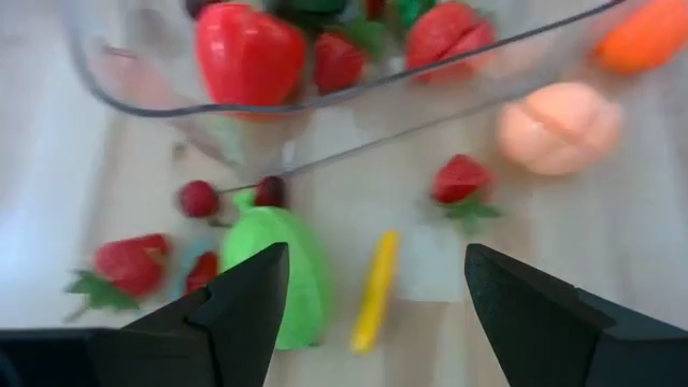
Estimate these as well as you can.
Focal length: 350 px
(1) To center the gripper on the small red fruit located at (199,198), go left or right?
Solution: left
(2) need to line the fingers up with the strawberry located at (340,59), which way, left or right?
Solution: left
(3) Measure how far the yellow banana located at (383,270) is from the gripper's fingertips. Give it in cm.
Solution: approx. 8.1 centimetres
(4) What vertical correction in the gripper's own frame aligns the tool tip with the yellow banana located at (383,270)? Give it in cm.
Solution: down 4.6 centimetres
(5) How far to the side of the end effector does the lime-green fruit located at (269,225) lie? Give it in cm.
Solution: left 4.7 centimetres
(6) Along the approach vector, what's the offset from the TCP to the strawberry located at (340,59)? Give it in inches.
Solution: approx. 4.4 inches
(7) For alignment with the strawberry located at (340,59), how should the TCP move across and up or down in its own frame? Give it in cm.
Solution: left 1.4 centimetres; up 6.1 centimetres
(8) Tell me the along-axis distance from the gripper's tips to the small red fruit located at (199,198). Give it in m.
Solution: approx. 0.078 metres
